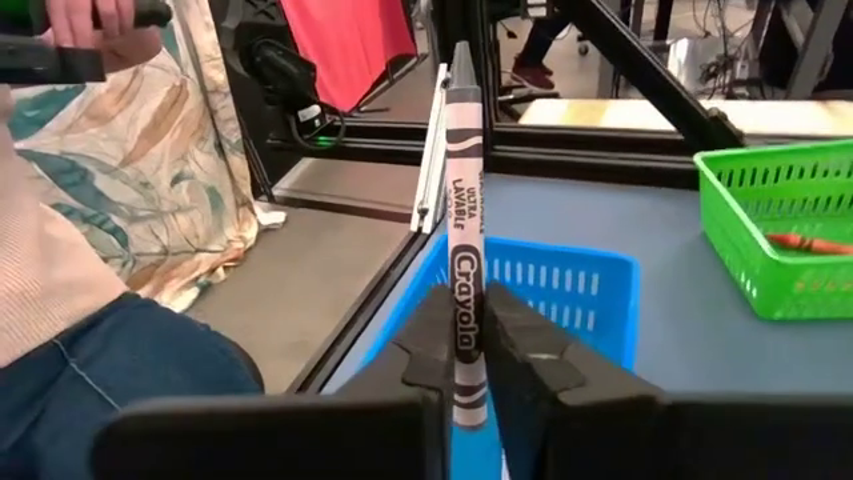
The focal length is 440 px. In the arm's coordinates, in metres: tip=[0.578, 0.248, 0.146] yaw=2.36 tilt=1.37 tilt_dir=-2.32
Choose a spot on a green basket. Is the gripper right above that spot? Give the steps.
Green basket: at (775, 188)
Spot straight below the gripper: (468, 311)
Error right in the image ≈ 0.215 m
Error up in the image ≈ 0.184 m
Image right, in the arm's axes = (cos(yaw), sin(yaw)) = (cos(2.36), sin(2.36)) = (-0.710, 0.704)
Image up, in the arm's axes = (-sin(yaw), cos(yaw)) = (-0.704, -0.710)
Move = error right · image right + error up · image up = 0.215 · (-0.710, 0.704) + 0.184 · (-0.704, -0.710) = (-0.282, 0.021) m
Goal = tip + move = (0.578, 0.248) + (-0.282, 0.021) = (0.296, 0.269) m
Distance to move = √((-0.282)² + 0.021²) = 0.283 m
Lined up (within 0.02 m)? 0.283 ≥ 0.02, so no
